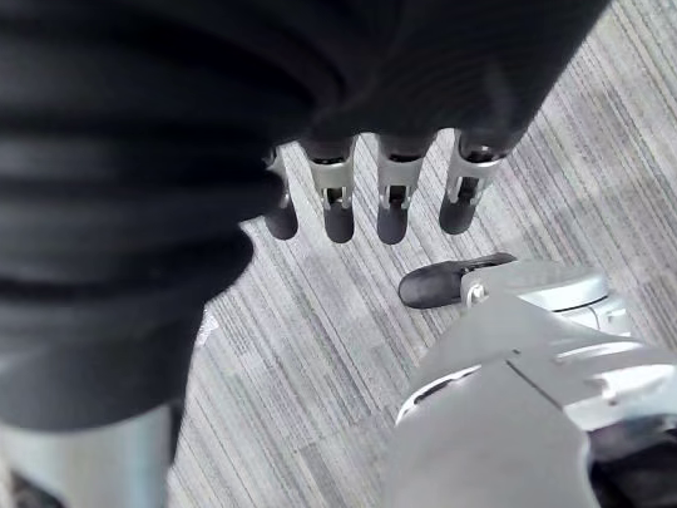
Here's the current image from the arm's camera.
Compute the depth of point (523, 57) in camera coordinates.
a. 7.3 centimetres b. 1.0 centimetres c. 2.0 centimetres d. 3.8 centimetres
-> a.
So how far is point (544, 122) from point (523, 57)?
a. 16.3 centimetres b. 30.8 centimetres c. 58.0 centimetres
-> c.
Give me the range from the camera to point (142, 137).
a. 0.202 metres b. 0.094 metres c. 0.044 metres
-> c.
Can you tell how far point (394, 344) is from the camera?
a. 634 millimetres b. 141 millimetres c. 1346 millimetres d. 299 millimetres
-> a.
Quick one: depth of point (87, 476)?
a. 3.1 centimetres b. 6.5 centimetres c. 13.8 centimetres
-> b.
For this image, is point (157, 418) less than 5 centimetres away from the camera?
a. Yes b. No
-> b.
